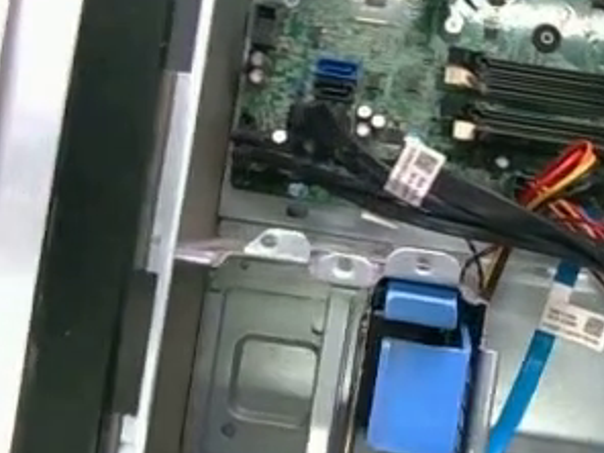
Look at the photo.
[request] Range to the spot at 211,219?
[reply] The camera is 317 millimeters from the spot at 211,219.
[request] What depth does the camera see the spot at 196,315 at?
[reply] The camera is 341 millimeters from the spot at 196,315.
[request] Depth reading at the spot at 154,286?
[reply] 183 millimeters, roughly.
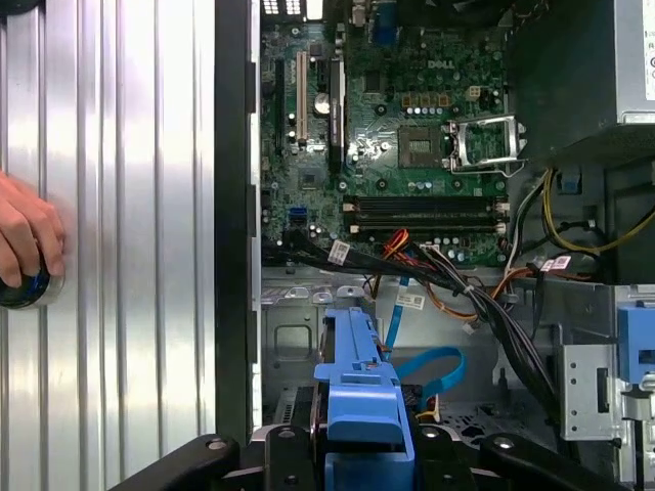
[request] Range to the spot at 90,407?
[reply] The camera is 412 millimeters from the spot at 90,407.
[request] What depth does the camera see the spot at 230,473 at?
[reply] The camera is 102 millimeters from the spot at 230,473.
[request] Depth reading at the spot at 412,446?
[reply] 107 millimeters, roughly.
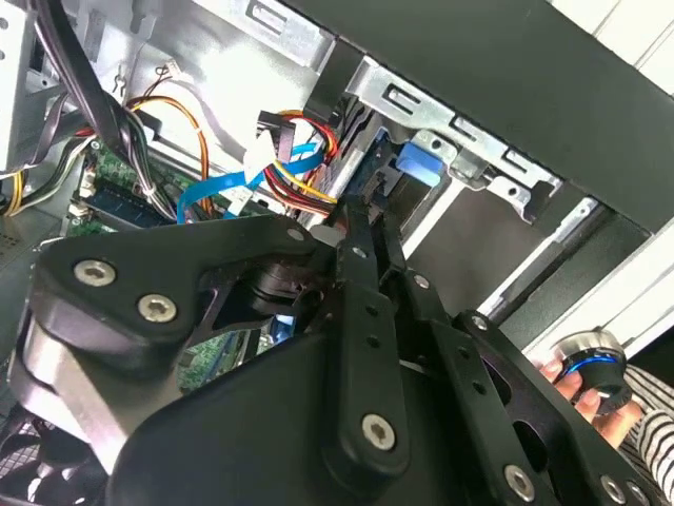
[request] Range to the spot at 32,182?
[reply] The camera is 321 millimeters from the spot at 32,182.
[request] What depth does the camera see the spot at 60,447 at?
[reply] The camera is 334 millimeters from the spot at 60,447.
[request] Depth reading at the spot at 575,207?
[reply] 150 millimeters, roughly.
